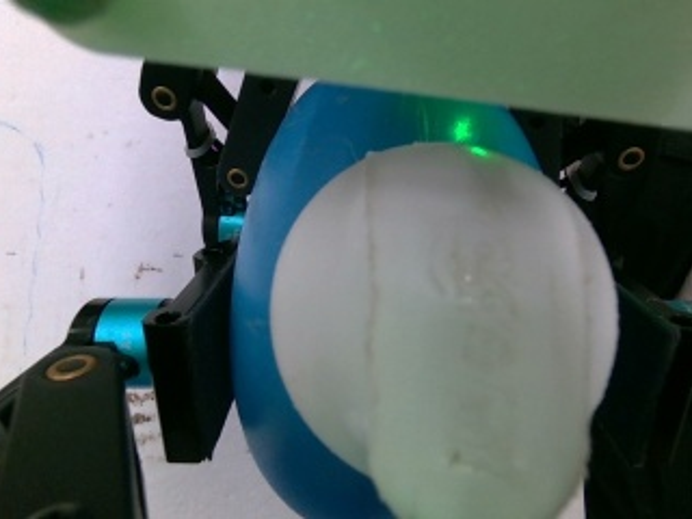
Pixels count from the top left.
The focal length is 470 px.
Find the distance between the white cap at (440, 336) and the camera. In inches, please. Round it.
2 inches, roughly.
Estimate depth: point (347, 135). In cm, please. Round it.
About 8 centimetres from the camera.
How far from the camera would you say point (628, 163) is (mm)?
That's 127 millimetres.
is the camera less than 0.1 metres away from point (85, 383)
yep
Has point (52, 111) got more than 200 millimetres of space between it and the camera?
yep
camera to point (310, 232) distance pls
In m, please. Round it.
Its depth is about 0.07 metres.
